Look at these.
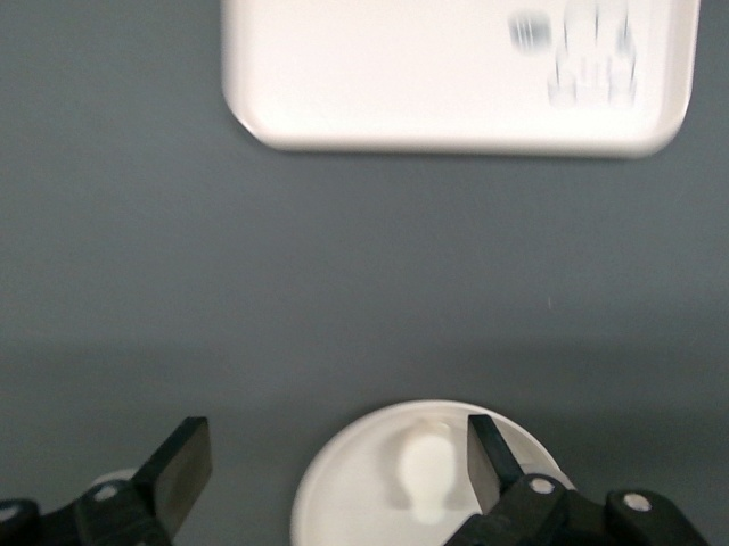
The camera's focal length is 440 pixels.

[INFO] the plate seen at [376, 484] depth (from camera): 32cm
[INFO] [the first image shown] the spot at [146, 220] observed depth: 32cm
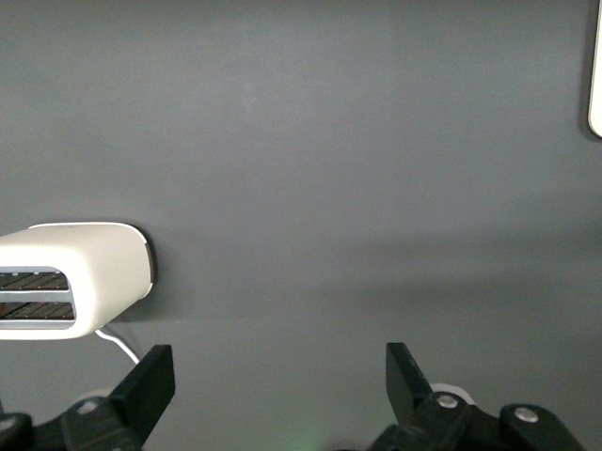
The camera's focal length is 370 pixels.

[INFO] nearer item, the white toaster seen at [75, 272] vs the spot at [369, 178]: The white toaster seen at [75, 272]
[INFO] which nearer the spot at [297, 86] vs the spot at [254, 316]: The spot at [297, 86]
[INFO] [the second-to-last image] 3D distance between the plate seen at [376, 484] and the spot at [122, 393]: 20cm
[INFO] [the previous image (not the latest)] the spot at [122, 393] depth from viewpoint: 33cm
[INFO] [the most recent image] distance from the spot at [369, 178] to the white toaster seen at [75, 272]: 42cm
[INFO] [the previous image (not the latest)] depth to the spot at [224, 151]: 31cm
